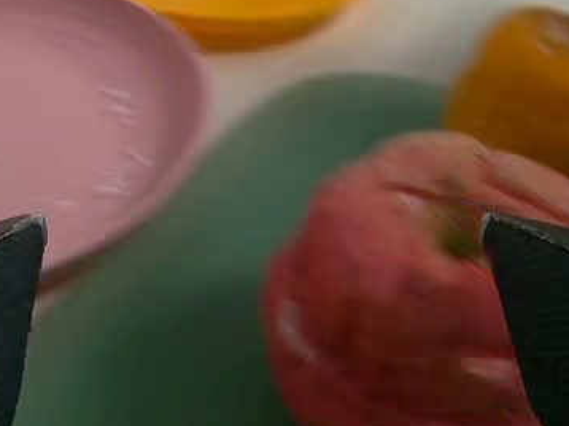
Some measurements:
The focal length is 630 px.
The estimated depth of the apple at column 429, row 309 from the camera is 5 inches.
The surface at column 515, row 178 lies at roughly 5 inches from the camera.
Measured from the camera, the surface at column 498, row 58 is 9 inches away.
